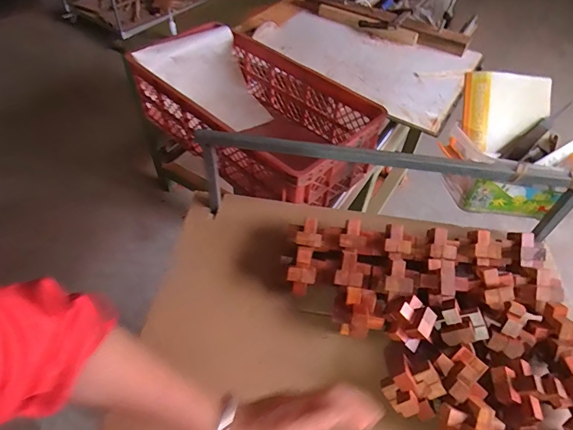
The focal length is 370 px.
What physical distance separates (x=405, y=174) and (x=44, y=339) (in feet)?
5.668

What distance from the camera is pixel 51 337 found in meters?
0.319

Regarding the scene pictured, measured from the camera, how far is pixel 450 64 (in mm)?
1295

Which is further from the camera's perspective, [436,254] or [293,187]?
[293,187]

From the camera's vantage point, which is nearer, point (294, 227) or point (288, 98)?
point (294, 227)

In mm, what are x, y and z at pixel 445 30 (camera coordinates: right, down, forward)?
(581, -676, 1354)

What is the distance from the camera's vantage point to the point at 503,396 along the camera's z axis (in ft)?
1.730

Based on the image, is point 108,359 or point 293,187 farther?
point 293,187

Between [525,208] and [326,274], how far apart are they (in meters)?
0.399

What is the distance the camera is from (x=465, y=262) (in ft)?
2.234

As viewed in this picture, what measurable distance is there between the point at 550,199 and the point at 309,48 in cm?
100.1

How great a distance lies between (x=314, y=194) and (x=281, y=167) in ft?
0.416

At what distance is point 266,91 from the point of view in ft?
3.706

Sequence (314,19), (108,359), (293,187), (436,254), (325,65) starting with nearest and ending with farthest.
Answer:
(108,359) < (436,254) < (293,187) < (325,65) < (314,19)

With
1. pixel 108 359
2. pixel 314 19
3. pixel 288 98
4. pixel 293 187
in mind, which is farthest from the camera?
pixel 314 19

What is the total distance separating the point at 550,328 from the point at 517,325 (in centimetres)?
6.2

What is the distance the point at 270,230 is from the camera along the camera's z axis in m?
0.755

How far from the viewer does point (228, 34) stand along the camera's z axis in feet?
3.544

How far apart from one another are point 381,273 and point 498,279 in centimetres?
19.1

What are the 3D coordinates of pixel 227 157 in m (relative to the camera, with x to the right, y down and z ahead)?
(-0.141, -0.136, 0.884)

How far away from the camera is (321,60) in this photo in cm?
134.9

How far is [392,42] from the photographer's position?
1.390 m

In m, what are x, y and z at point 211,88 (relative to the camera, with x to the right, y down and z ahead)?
(-0.233, -0.394, 1.156)
